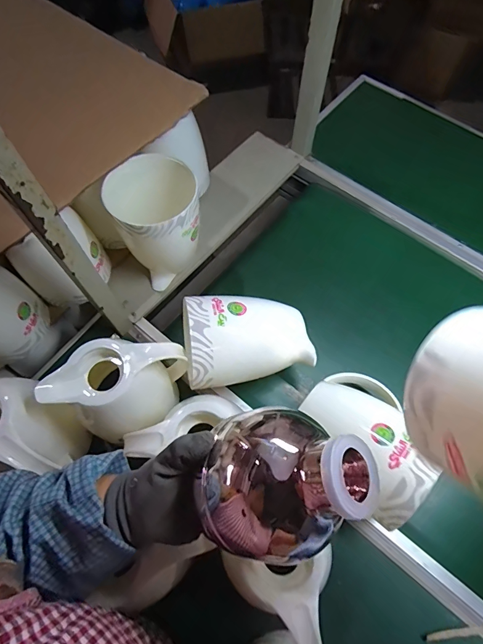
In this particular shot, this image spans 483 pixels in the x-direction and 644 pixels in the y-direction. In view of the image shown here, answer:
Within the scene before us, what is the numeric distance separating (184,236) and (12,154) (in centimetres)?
30.0

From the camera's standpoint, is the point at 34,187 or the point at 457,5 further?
the point at 457,5

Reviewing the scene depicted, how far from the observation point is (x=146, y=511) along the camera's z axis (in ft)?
1.069

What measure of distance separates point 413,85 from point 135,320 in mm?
2302

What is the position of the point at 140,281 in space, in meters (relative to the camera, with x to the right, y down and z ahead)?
(-0.202, -0.081, 0.737)

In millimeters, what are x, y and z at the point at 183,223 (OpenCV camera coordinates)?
(-92, -157, 587)

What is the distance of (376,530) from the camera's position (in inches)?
22.34

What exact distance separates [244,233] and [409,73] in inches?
74.33

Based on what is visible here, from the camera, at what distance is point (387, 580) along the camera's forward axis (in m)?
0.543

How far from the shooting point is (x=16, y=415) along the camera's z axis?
45.4 centimetres

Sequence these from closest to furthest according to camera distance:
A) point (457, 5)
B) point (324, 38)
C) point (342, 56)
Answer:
point (324, 38)
point (457, 5)
point (342, 56)

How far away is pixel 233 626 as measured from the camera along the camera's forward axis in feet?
1.804

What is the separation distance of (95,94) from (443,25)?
2.097 metres

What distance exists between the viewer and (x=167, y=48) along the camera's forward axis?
2.001 meters

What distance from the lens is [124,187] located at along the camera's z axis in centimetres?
60.3

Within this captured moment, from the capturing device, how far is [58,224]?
41.7 centimetres

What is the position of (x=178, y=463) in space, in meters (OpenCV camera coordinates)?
(-0.055, 0.122, 0.319)

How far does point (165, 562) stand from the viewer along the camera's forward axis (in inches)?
15.36

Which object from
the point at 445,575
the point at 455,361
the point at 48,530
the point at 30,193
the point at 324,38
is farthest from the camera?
the point at 324,38

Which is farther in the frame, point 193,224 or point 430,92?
point 430,92

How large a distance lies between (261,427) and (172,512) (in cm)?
11.3

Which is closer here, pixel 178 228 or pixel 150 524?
pixel 150 524

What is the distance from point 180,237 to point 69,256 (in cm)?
19.4
